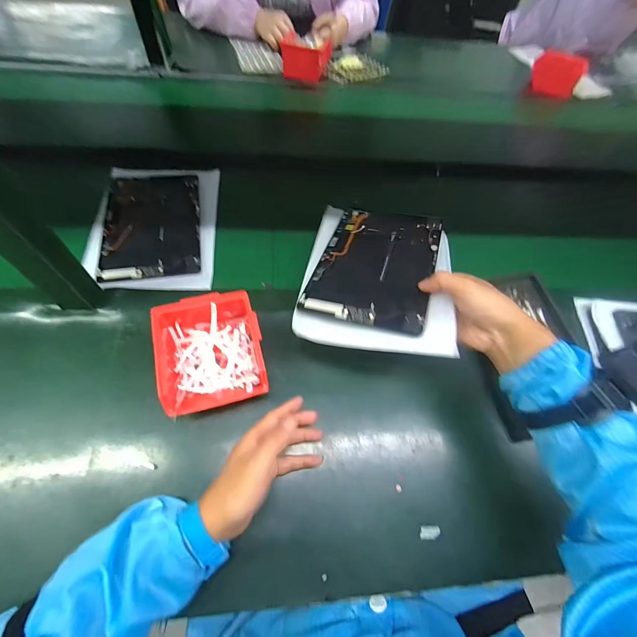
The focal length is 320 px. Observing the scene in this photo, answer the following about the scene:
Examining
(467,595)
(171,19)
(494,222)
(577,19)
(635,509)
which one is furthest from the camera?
(494,222)

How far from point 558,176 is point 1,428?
1.829 metres

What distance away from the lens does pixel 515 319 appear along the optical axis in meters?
0.348

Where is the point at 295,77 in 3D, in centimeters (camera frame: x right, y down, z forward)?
(-6.1, -62.5, 82.6)

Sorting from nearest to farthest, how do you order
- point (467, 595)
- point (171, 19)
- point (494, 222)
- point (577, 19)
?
point (467, 595)
point (171, 19)
point (577, 19)
point (494, 222)

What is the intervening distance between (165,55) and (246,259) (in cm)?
64.0

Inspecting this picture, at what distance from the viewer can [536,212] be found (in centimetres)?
140.9

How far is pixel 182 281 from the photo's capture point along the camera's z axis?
501mm

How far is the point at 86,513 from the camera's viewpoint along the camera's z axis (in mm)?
351

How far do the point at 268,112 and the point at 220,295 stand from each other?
2.415 ft

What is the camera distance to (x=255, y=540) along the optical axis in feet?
1.206

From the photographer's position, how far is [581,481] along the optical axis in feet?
0.994

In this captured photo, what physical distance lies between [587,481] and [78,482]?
528 millimetres

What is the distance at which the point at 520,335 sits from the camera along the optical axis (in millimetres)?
346

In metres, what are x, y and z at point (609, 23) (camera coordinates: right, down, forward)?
(0.974, -0.989, 1.069)

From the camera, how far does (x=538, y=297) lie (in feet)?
1.748

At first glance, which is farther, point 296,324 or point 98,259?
point 98,259

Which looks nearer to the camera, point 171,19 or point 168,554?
point 168,554

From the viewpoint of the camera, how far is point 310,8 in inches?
38.92

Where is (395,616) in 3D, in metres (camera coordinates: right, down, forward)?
(0.086, 0.331, 0.354)

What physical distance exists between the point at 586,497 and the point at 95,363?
57.8 centimetres

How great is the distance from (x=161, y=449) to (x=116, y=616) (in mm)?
156
